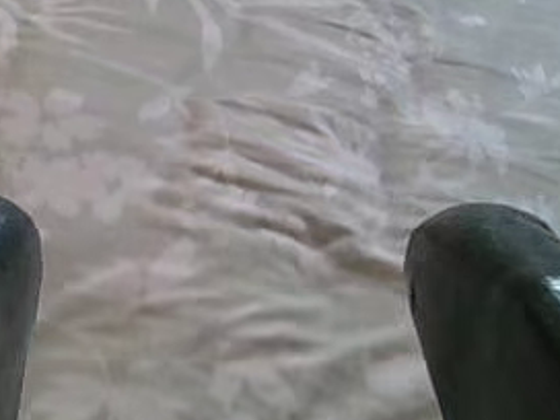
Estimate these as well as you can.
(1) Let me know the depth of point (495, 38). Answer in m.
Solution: It's 0.733 m away.
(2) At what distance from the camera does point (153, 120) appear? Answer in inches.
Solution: About 22.7 in from the camera.
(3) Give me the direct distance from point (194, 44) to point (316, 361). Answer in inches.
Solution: I'd say 12.2 in.
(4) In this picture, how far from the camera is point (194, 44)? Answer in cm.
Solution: Point (194, 44) sits about 65.7 cm away.
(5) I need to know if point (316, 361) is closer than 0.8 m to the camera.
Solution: yes
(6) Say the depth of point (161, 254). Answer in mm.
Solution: 485 mm, roughly.
